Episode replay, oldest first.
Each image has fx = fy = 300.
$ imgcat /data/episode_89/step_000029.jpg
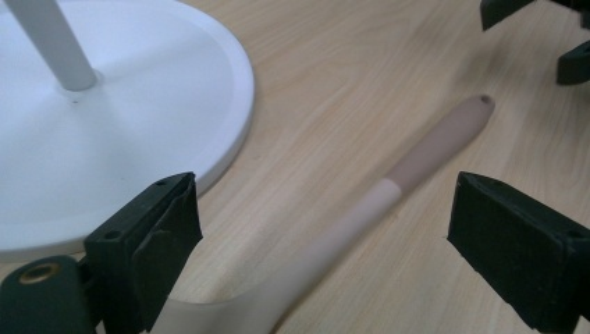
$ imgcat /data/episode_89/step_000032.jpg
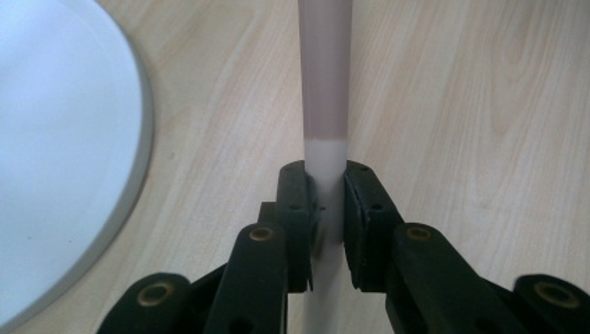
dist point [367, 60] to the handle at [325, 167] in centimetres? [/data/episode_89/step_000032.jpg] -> 11.5
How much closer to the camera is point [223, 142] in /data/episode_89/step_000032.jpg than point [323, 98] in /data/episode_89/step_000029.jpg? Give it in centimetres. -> 5.3
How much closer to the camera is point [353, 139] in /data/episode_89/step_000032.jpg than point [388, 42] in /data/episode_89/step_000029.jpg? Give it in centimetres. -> 10.0
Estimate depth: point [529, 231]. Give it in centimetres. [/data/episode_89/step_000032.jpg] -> 16.0
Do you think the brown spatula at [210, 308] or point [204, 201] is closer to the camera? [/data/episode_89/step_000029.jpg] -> brown spatula at [210, 308]
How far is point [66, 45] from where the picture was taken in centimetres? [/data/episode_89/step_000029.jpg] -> 15.6
